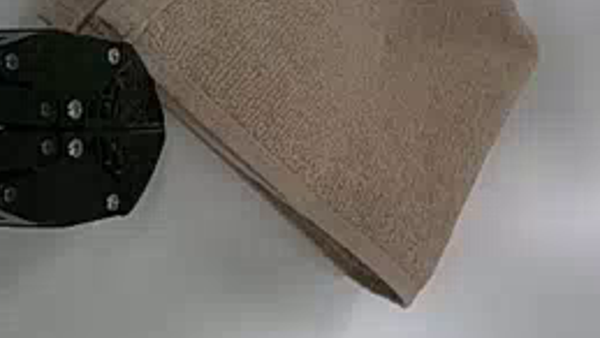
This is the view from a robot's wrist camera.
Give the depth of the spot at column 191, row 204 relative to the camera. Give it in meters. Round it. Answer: 0.23
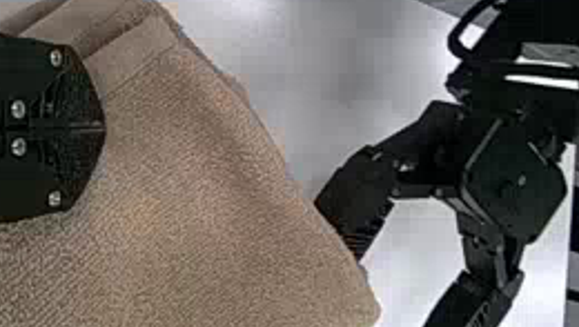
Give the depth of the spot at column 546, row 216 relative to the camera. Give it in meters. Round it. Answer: 0.29
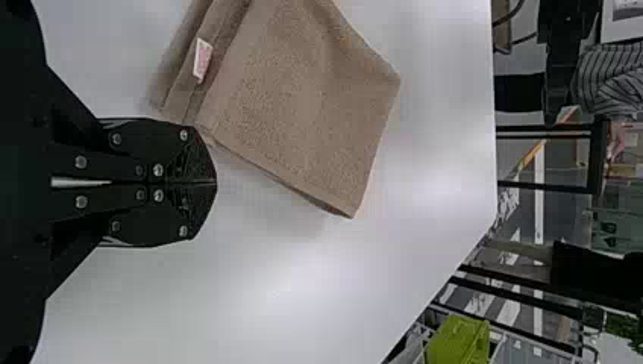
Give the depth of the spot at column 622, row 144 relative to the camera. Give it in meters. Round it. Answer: 1.59
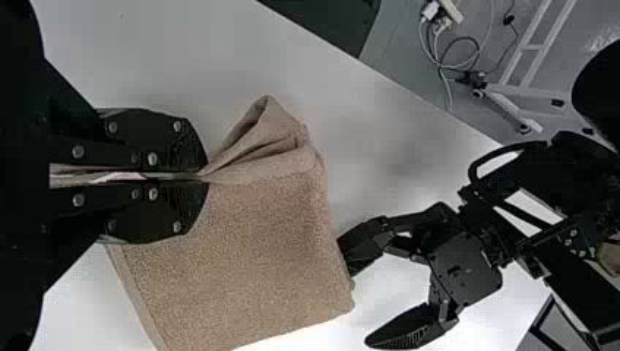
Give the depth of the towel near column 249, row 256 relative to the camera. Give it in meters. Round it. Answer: 0.27
